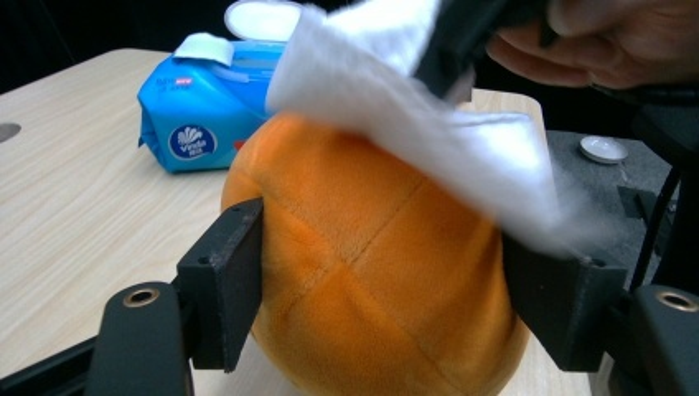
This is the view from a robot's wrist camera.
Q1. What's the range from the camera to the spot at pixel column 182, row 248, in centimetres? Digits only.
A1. 23

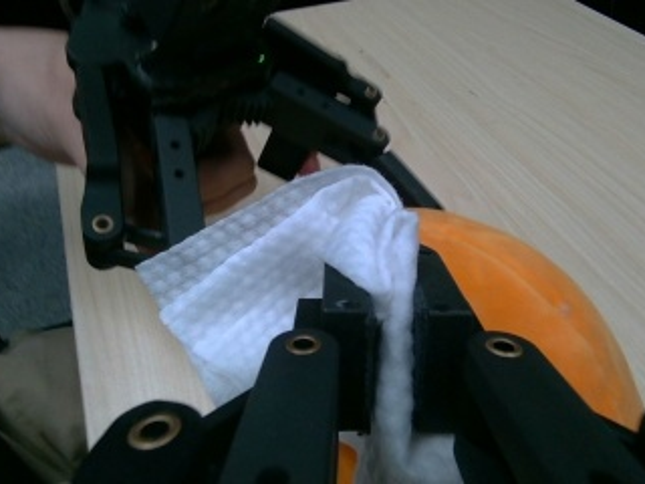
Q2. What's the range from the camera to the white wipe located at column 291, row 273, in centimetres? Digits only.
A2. 10

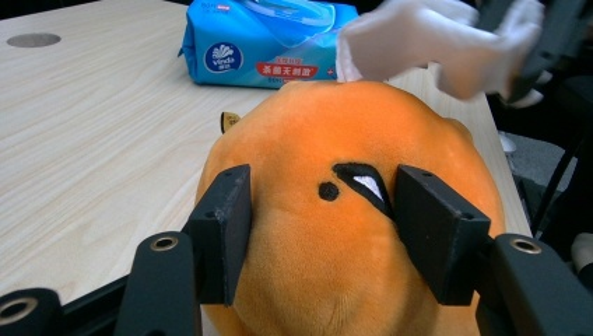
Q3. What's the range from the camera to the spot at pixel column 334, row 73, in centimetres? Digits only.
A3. 30

